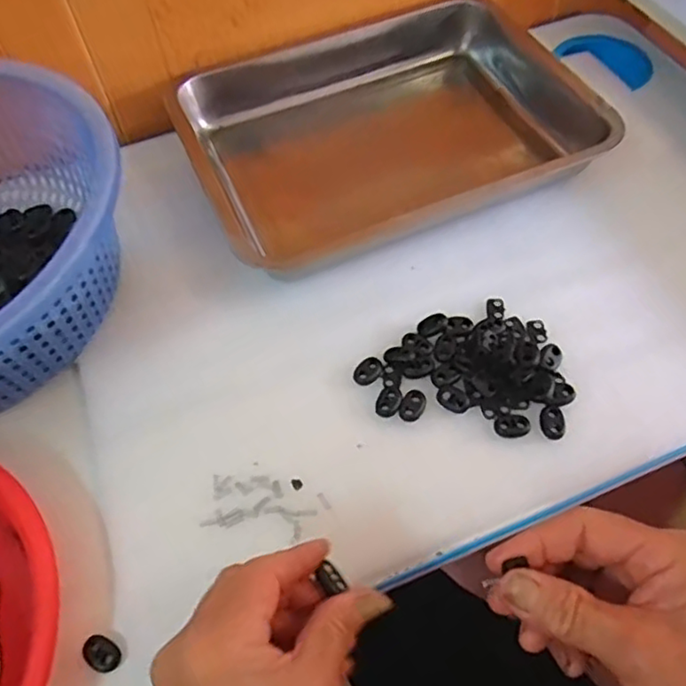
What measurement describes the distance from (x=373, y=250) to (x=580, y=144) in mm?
190

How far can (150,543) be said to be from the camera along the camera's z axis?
1.218 ft

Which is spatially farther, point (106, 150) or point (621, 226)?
point (621, 226)

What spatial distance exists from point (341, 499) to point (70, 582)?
16.0 cm

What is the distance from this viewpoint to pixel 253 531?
367 mm

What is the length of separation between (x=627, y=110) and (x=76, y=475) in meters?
0.537

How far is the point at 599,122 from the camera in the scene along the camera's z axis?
491 millimetres

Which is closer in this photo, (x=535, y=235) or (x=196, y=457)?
(x=196, y=457)

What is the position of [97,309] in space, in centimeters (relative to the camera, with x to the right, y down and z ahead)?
(-16.6, -2.3, 43.1)

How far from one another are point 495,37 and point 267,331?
1.184ft

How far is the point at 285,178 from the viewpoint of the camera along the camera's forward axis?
1.774 feet

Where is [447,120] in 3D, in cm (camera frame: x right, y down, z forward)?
(9.5, -20.4, 57.7)

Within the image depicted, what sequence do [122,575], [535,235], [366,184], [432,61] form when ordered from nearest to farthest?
1. [122,575]
2. [535,235]
3. [366,184]
4. [432,61]

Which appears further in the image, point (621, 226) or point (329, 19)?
point (329, 19)

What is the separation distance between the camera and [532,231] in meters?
0.483

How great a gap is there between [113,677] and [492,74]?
55.4cm

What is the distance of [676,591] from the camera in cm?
25.5

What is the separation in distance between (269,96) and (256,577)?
444mm

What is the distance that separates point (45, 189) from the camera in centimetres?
52.1

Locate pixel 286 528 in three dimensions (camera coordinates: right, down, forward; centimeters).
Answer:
(-3.2, 10.7, 36.6)

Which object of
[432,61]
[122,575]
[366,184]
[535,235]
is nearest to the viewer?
[122,575]

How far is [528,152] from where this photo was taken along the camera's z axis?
539mm

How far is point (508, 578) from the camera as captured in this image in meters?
0.275
